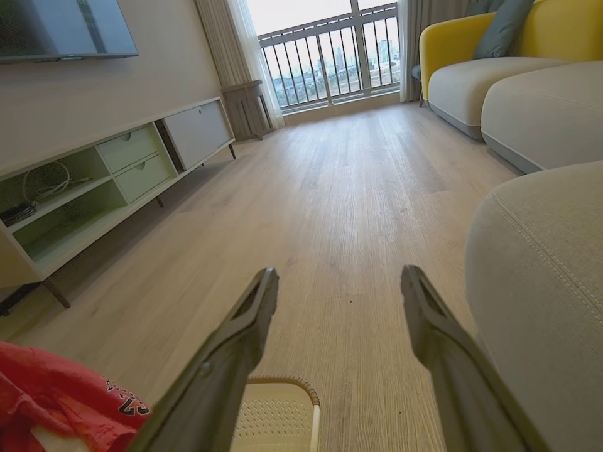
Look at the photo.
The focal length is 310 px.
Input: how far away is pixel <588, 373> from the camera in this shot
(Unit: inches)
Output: The z-distance from the camera to pixel <588, 373> is 8.9 in.
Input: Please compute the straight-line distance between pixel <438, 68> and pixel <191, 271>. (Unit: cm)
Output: The actual distance between pixel <438, 68> and pixel <191, 271> is close to 254.6 cm.
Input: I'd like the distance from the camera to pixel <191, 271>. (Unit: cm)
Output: From the viewpoint of this photo, pixel <191, 271> is 122.5 cm away.
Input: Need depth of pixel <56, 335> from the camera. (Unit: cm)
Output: The camera sees pixel <56, 335> at a depth of 110.1 cm.
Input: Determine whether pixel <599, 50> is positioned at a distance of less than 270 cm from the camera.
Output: Yes
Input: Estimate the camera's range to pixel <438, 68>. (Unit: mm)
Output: The distance from the camera to pixel <438, 68> is 2516 mm.
